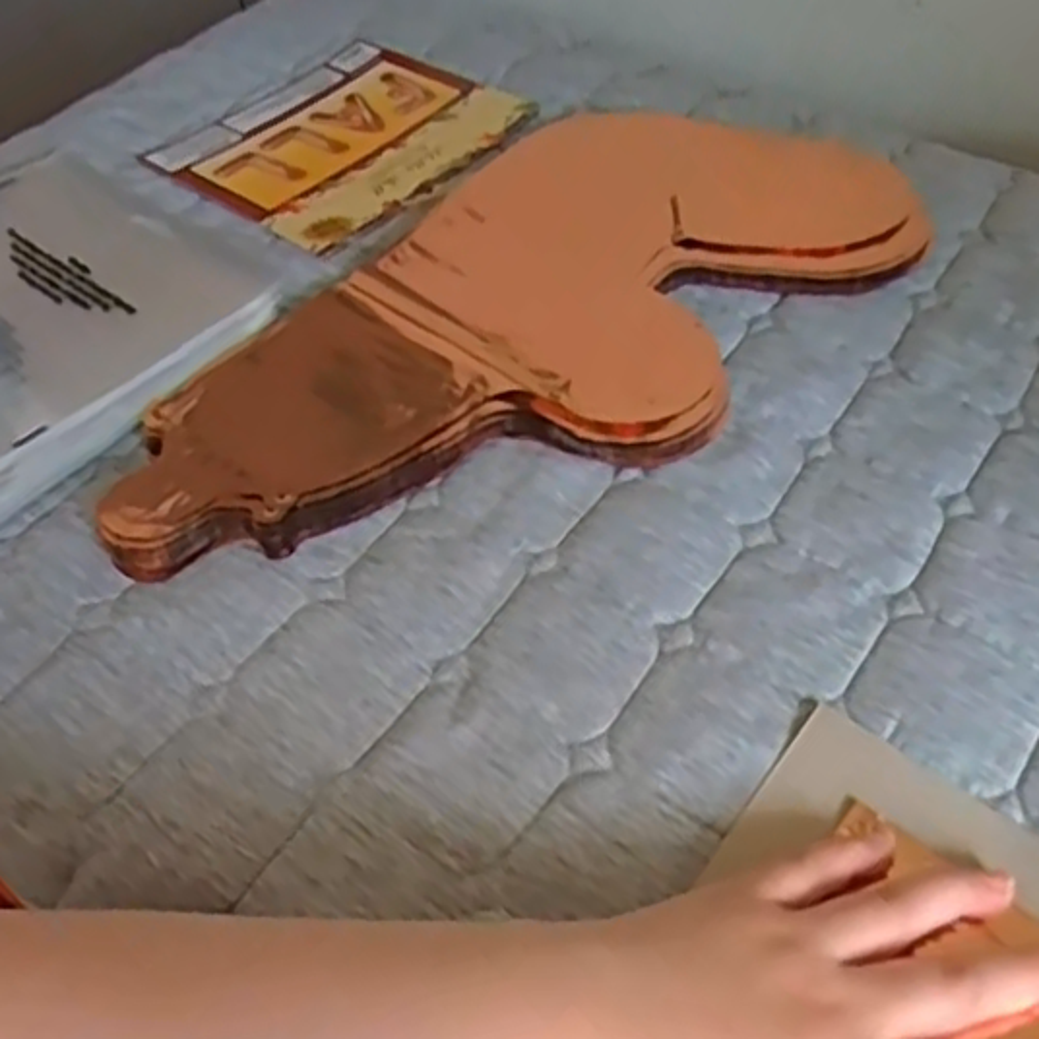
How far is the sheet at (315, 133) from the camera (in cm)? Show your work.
Endpoints: (142, 158), (534, 108)
True size ≈ 25.2 cm
Size in pixels = √((534 − 142)² + (158 − 108)²) = 395 px
Focal length ≈ 1100 px
Distance from the camera = focal length × true size / size in pixels = 1100 × 25.2 / 395 = 70.2 cm
